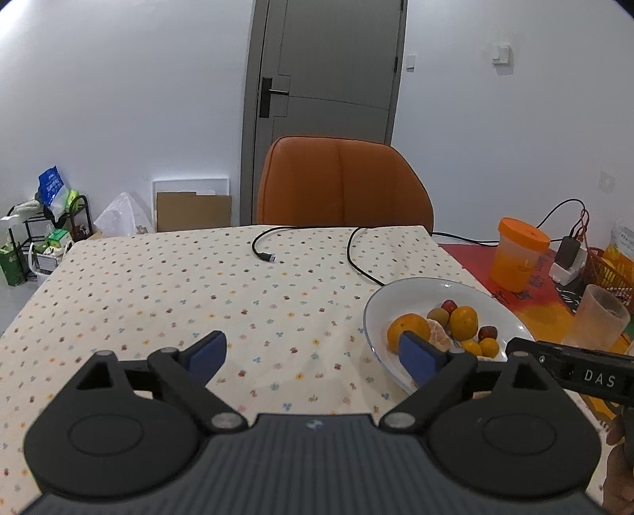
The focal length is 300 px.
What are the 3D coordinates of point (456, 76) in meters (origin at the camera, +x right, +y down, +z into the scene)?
(0.639, -0.849, 1.019)

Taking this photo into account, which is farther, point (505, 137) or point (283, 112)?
point (283, 112)

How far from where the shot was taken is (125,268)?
36.8 cm

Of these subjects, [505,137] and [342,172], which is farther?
[505,137]

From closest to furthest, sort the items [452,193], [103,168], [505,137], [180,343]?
[180,343] < [505,137] < [452,193] < [103,168]

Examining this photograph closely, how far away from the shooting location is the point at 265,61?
129.2cm

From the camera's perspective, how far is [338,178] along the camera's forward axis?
0.685 metres

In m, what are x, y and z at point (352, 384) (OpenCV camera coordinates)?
(0.034, 0.108, 0.249)

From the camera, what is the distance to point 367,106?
1539 mm

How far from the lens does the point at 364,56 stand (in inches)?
54.24

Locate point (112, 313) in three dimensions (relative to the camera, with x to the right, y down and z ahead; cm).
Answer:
(-23.9, 5.7, 28.5)

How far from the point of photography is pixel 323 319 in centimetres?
32.4

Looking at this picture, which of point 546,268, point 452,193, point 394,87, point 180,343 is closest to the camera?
point 180,343

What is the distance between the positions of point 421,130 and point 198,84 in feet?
3.985

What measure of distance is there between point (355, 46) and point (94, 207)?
5.982 feet

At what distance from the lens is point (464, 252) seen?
54.2cm

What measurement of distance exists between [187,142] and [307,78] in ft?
2.452

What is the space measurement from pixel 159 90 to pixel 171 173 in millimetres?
496

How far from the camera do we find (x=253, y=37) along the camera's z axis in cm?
120.2

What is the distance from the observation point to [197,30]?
1108 mm

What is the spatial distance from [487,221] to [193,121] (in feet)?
4.960

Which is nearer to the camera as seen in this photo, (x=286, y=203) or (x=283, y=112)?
(x=286, y=203)

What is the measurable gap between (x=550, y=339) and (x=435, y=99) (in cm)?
130.4
